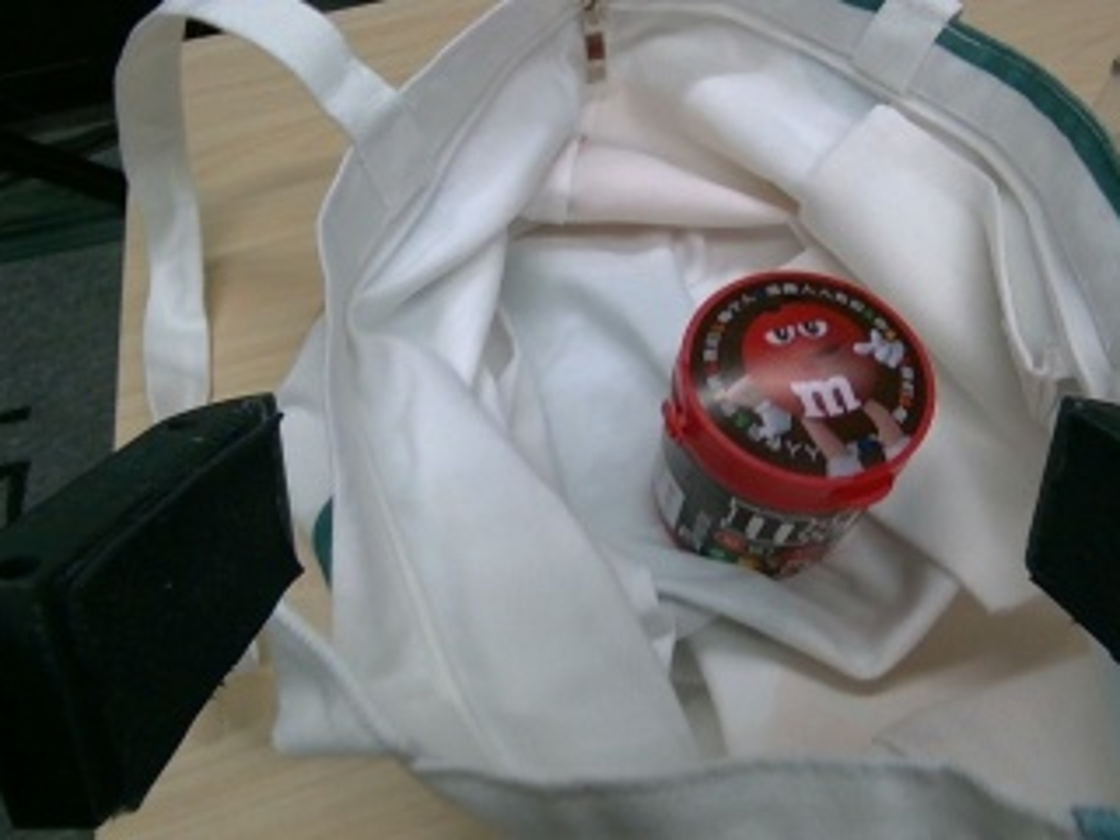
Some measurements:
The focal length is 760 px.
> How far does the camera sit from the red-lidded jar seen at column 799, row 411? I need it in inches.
7.2in
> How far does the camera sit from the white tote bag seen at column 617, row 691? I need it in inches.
6.8in
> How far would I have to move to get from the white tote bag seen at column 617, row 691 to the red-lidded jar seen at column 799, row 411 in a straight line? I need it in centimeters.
7.8cm
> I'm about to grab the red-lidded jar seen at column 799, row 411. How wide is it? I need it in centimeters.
5.8cm
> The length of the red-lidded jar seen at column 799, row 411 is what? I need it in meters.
0.082m
